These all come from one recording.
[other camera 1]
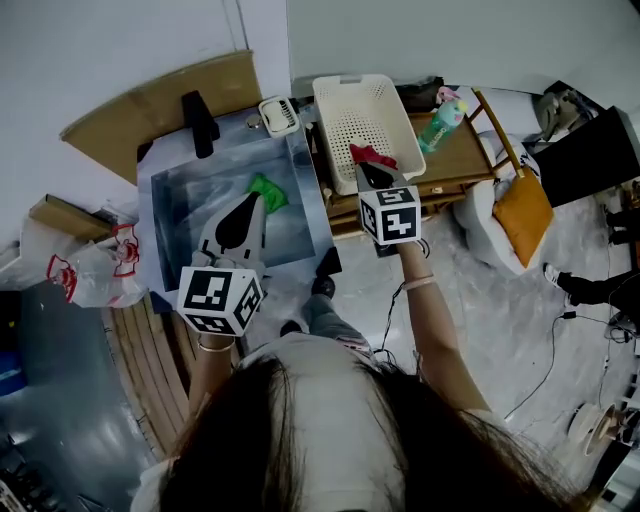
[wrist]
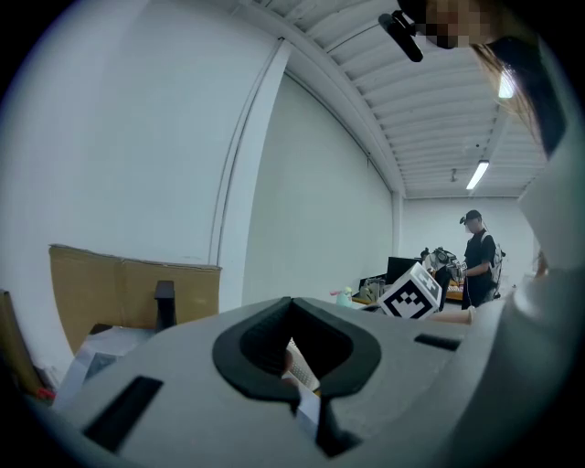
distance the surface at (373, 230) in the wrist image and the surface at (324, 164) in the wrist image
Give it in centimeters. 153.2 cm
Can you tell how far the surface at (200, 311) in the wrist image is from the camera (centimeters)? 36.4 cm
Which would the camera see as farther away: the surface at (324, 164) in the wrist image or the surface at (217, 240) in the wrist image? the surface at (324, 164) in the wrist image
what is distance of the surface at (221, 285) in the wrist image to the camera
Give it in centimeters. 42.7 cm
